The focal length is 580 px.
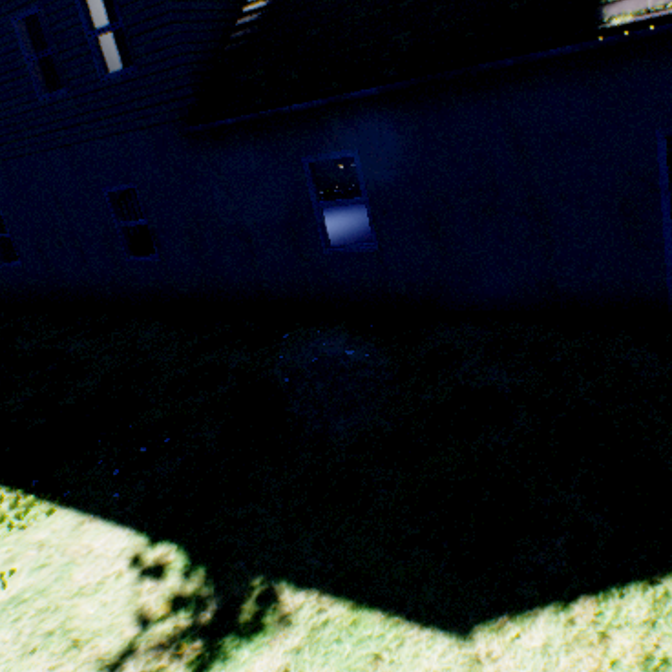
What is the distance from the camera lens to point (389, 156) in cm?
802

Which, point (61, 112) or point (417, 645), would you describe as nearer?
point (417, 645)

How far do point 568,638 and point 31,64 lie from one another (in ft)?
41.4

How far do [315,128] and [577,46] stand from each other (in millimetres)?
3929

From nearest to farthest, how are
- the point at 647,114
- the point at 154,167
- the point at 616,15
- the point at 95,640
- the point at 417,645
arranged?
the point at 417,645
the point at 95,640
the point at 616,15
the point at 647,114
the point at 154,167

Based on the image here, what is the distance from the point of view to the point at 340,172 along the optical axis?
791 inches

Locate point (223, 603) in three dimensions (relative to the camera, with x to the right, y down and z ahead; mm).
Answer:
(-833, 1937, 4771)

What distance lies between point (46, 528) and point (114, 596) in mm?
1500

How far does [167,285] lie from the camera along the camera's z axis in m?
11.9

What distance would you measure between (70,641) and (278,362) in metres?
4.24

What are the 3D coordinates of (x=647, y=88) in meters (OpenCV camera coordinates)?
(3.46, -2.77, 6.04)

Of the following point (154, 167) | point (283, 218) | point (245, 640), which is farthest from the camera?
point (154, 167)

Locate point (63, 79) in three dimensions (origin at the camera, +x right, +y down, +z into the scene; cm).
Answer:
(-551, -526, 1130)

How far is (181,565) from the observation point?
17.2 feet

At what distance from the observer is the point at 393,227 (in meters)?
8.54

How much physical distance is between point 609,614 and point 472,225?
514 cm

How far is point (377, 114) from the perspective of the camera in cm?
782

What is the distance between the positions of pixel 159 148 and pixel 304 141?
3185 millimetres

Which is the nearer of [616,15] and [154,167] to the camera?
[616,15]

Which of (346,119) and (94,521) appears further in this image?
(346,119)

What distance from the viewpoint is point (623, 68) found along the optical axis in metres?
6.05

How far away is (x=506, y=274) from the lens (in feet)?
26.1

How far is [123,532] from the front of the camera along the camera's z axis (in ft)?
19.1
